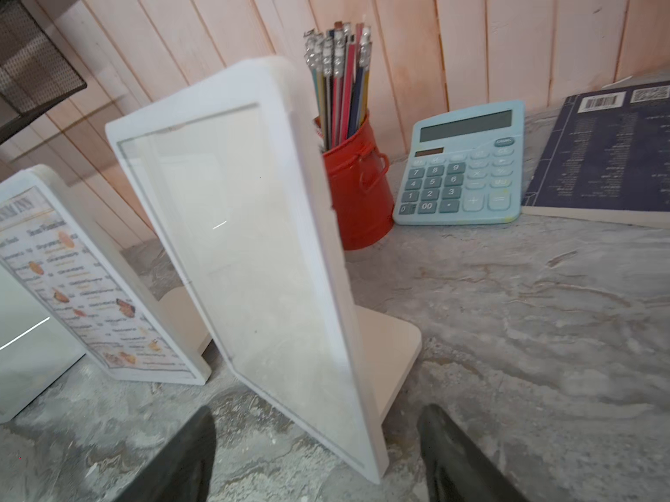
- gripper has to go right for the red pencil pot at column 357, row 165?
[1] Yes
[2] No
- 1
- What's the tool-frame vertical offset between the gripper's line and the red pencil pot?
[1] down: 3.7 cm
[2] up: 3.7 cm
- 2
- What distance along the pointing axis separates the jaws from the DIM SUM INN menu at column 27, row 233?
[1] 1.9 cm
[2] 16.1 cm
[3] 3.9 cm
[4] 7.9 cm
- 2
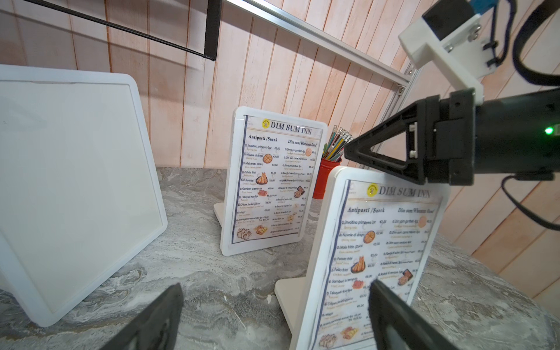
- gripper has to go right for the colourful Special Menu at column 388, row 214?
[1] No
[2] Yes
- 2
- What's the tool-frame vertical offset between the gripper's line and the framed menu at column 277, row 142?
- up: 0.4 cm
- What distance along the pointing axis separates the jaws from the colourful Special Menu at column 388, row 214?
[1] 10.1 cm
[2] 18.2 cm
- 1
